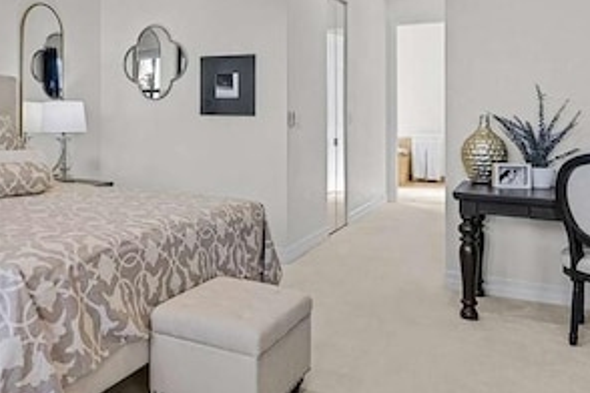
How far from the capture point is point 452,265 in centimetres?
445

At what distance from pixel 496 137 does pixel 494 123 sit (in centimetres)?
14

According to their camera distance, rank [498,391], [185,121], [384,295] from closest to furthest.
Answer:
1. [498,391]
2. [384,295]
3. [185,121]

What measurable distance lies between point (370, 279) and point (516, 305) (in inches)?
35.1

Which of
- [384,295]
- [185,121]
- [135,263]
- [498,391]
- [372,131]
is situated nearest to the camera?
[135,263]

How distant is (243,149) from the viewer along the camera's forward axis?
15.9 ft

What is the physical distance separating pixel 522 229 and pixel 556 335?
809 mm

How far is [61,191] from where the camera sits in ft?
11.3

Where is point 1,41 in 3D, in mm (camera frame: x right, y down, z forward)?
(-2155, -1137, 4048)

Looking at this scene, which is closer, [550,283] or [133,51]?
[550,283]

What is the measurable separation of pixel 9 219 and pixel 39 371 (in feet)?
3.03

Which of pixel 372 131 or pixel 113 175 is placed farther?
pixel 372 131

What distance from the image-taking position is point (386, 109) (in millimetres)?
8054

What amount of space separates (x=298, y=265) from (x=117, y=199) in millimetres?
2063

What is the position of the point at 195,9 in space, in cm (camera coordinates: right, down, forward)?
(-82, -156, 484)

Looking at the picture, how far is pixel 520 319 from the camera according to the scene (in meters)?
3.88

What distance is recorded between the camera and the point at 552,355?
3360 mm

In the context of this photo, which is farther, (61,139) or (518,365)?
(61,139)

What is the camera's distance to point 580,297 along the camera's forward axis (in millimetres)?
3499

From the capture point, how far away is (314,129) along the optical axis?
5346 mm

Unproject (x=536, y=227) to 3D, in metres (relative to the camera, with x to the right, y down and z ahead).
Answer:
(1.43, 0.16, 4.24)

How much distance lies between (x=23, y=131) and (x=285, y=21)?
219 cm

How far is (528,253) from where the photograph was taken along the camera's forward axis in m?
4.28
